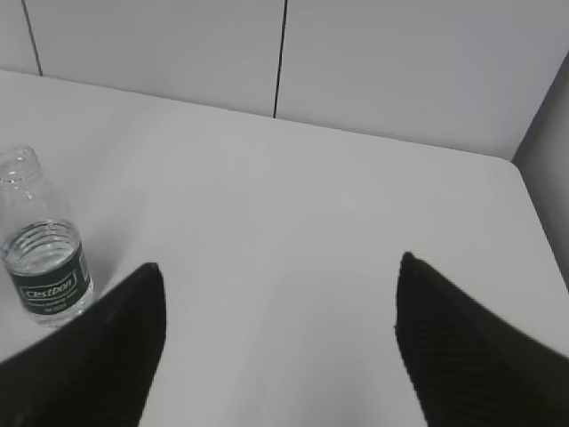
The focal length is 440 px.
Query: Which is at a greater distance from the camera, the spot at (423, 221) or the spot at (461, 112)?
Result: the spot at (461, 112)
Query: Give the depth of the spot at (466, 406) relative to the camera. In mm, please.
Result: ~83 mm
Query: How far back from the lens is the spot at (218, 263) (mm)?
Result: ~477 mm
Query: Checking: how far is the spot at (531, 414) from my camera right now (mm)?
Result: ~62 mm
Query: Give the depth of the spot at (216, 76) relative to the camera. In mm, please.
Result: ~678 mm
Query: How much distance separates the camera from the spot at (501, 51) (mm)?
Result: ~598 mm
